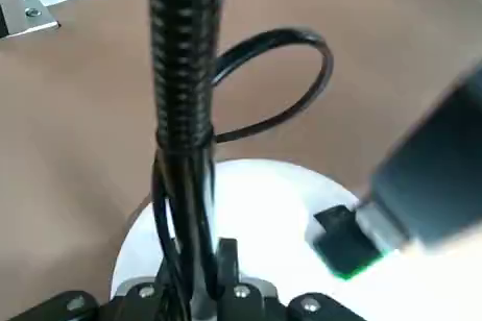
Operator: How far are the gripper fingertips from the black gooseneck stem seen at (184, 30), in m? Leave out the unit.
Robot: 0.118
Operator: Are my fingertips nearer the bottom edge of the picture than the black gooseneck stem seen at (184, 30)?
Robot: yes
